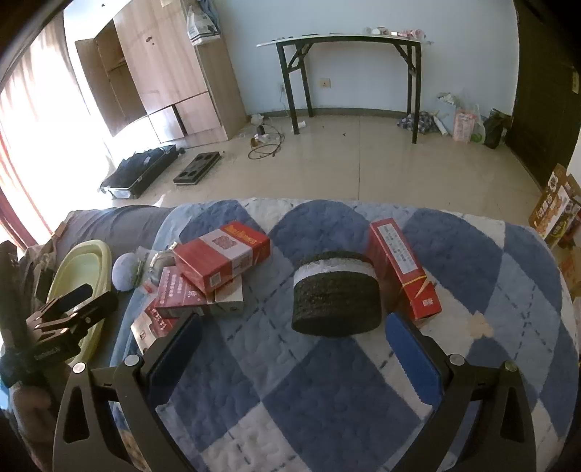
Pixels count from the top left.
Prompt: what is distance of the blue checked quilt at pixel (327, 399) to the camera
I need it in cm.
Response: ~16cm

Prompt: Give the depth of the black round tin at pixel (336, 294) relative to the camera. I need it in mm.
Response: ~147mm

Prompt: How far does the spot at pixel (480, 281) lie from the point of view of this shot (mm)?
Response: ~180mm

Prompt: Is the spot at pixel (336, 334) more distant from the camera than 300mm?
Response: no

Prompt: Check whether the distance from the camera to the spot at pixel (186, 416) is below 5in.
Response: no

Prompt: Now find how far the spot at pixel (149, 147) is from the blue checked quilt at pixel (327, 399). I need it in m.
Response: ~2.42m

